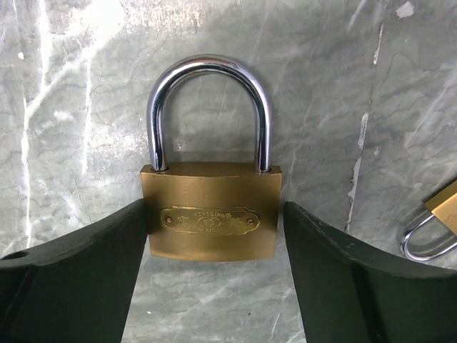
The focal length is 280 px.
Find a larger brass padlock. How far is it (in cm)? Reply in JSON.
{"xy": [213, 211], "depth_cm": 13.5}
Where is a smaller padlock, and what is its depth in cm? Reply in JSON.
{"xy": [441, 206], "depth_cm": 13.9}
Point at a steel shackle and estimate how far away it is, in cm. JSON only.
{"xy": [194, 66], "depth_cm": 12.2}
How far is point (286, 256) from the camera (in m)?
0.166
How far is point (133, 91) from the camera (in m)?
0.128
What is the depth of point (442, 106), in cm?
12.8
